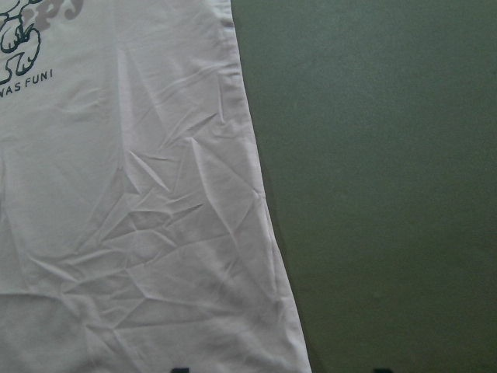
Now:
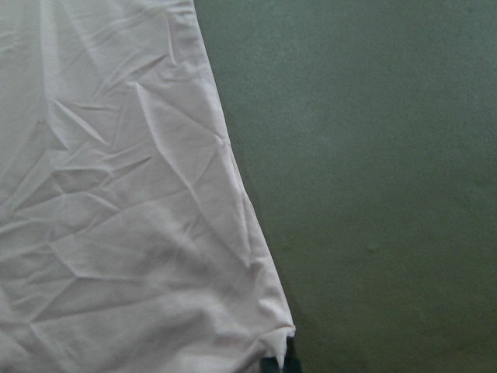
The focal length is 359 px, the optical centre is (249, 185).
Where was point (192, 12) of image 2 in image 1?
[239, 74]
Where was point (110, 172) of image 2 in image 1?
[171, 214]
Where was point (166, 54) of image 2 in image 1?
[216, 113]
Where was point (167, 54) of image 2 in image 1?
[217, 113]
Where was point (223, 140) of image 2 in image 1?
[259, 194]
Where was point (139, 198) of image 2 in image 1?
[192, 238]
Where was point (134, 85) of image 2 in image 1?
[190, 140]
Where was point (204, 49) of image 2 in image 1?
[248, 108]
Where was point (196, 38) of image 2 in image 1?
[241, 98]
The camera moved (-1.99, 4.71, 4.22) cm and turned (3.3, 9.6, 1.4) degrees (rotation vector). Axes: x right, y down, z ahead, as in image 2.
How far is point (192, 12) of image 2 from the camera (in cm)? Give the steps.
In image 1: (239, 74)
Lens distortion: small
Corrected for the turn = (239, 74) rotated by (-3.3, -9.6, -1.4) degrees = (176, 95)
Shift in y = 95 - 12 = 83 px
Pixels from centre = 95 - 185 = -90 px
Depth = (focal length × move down - pixels from centre × move ahead) / shift = (359 × 4.71 - (-90) × 4.22) / 83 = (1690.89 - (-379.8)) / 83 = 2070.69 / 83 = 24.9 cm
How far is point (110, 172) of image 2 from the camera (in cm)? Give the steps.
In image 1: (171, 214)
Lens distortion: small
Corrected for the turn = (171, 214) rotated by (-3.3, -9.6, -1.4) degrees = (105, 240)
Shift in y = 240 - 172 = 68 px
Pixels from centre = 240 - 185 = 55 px
Depth = (focal length × move down - pixels from centre × move ahead) / shift = (359 × 4.71 - 55 × 4.22) / 68 = (1690.89 - 232.1) / 68 = 1458.79 / 68 = 21.5 cm
